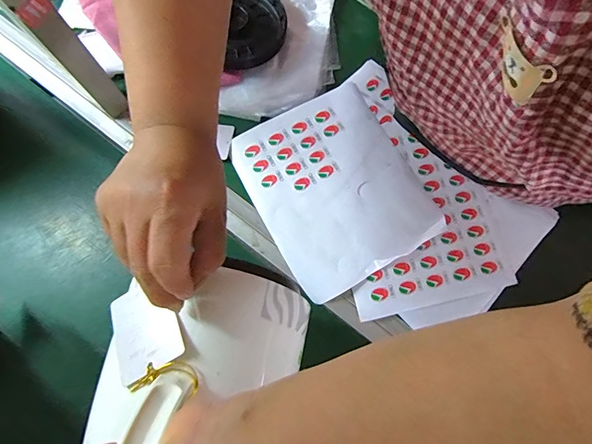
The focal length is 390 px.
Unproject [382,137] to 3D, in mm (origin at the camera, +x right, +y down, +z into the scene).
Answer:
(110, -107, 484)

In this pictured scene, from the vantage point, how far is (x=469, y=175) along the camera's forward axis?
401mm

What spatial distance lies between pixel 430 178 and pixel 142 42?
0.346 meters

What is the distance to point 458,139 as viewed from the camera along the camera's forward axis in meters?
0.367

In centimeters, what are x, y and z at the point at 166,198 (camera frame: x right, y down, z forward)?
(-7.2, -1.3, 21.7)

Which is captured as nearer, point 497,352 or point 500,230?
point 497,352

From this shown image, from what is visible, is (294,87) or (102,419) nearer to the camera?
(102,419)

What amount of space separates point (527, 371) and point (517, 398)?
1.3 centimetres

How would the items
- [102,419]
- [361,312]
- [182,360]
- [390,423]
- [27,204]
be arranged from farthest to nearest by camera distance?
[27,204], [361,312], [102,419], [182,360], [390,423]

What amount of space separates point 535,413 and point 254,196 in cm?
35.6

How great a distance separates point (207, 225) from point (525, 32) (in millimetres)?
208

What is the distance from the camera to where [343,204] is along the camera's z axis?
0.457 metres

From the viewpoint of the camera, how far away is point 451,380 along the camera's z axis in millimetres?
177

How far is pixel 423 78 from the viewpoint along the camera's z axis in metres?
0.311

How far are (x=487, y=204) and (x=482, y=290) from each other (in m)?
0.106

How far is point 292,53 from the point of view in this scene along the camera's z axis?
0.517 meters

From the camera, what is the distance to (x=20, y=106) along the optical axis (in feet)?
1.757

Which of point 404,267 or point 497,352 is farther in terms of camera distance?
point 404,267

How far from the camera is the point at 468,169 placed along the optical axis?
40.0cm

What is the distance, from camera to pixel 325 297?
428mm

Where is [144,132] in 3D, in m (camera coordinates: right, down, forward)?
(-0.100, -0.060, 0.261)

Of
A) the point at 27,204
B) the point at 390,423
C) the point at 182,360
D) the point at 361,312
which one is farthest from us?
the point at 27,204

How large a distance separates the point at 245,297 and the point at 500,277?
30.8 centimetres
